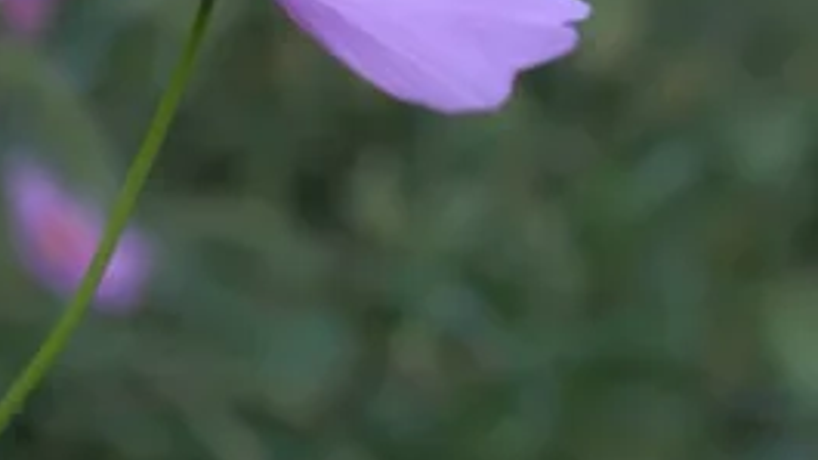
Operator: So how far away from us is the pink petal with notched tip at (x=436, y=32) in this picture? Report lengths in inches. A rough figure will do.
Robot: 11 in
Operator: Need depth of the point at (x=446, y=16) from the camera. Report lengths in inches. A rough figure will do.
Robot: 11 in
